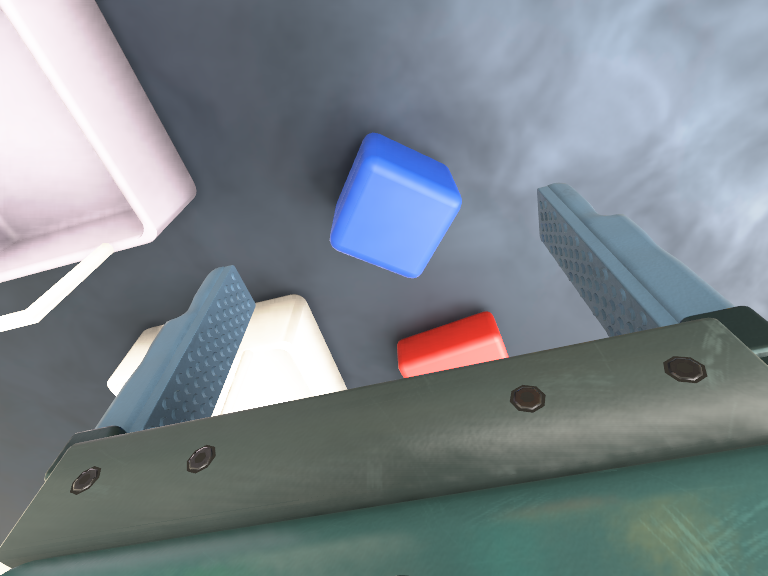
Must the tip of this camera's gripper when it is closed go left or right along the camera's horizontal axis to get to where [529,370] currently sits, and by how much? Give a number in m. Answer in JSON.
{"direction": "right", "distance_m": 0.021}

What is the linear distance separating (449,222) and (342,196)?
0.056m

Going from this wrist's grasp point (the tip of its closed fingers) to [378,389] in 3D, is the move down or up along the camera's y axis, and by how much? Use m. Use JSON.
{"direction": "down", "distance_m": 0.030}

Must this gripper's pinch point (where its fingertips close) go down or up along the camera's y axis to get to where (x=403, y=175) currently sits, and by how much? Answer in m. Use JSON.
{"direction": "up", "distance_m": 0.035}

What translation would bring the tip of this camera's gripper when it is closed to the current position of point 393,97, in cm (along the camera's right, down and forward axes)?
(0.4, -8.1, 5.4)

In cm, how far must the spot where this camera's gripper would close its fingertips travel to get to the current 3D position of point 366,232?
4.2

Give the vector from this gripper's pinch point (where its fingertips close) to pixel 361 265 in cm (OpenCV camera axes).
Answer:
(-1.4, -0.1, 10.8)

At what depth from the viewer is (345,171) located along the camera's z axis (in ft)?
0.742

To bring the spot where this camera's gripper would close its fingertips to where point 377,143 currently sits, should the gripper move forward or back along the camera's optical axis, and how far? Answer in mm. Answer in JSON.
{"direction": "forward", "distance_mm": 42}

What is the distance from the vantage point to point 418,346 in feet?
0.911

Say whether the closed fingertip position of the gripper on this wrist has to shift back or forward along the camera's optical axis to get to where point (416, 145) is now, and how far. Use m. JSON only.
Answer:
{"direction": "forward", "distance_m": 0.067}

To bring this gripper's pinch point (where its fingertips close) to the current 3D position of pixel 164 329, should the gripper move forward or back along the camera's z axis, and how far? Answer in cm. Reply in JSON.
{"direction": "back", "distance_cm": 2.6}

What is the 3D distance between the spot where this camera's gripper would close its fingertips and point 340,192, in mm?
94

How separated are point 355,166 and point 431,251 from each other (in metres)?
0.055

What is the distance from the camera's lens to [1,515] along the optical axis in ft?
1.375

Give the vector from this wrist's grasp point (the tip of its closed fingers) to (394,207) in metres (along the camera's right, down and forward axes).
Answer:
(0.004, -0.022, 0.033)

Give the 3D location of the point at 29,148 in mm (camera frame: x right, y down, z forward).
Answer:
(-181, -71, 211)

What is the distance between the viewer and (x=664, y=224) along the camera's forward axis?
0.811 feet

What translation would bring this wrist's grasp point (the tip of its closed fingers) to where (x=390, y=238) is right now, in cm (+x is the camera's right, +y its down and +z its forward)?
(0.3, -1.0, 4.2)

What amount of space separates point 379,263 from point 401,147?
6.0 centimetres
